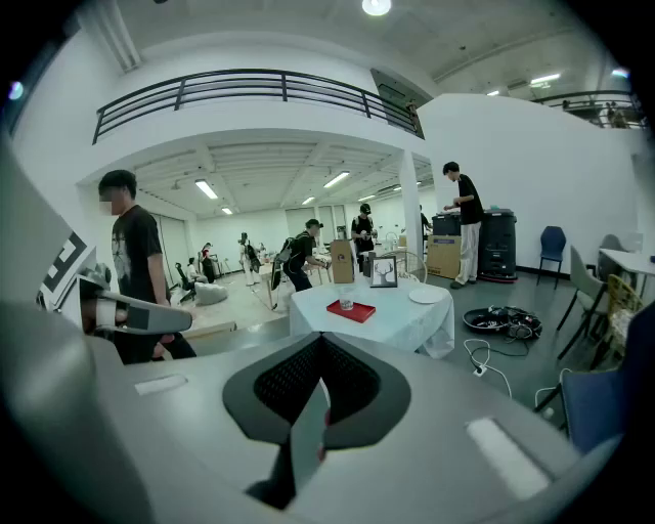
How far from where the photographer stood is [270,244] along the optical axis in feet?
17.782

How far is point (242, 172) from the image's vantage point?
286.4 cm

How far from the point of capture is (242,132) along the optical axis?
1366 mm

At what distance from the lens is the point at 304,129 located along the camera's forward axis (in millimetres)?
1595

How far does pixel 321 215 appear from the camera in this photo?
17.565ft

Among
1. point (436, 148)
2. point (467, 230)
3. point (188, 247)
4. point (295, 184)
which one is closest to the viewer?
point (467, 230)

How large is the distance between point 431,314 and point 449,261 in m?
2.152

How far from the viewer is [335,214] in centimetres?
531.9

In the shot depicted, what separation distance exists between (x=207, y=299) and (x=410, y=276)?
4.208 m

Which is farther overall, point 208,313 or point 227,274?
point 227,274

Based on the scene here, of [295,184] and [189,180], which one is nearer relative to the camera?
[189,180]

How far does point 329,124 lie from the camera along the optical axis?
170.6cm

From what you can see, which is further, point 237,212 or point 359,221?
point 237,212

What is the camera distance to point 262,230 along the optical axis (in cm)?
540.3

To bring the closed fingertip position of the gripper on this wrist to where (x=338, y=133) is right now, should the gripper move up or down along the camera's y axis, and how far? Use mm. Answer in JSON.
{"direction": "up", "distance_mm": 1768}

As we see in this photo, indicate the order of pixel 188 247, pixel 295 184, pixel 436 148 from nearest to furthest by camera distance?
1. pixel 436 148
2. pixel 295 184
3. pixel 188 247

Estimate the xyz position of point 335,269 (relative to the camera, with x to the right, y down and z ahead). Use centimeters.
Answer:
(5.8, 6.9, 95.7)

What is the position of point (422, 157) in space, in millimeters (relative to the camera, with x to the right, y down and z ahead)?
(2003, -2113, 2573)

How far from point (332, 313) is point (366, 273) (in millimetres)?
483

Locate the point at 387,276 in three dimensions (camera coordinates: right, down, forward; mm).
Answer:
(342, 101, 822)

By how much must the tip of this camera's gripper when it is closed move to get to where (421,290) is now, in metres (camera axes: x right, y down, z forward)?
(0.462, 0.098, 0.558)

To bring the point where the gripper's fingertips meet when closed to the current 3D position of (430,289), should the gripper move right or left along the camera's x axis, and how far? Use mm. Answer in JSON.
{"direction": "right", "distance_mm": 509}

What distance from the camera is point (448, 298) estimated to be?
57.5cm

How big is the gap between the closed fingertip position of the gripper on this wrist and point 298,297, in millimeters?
778

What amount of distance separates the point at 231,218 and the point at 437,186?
6354 millimetres

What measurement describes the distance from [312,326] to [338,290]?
35.5cm

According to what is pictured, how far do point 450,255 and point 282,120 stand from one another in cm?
298.9
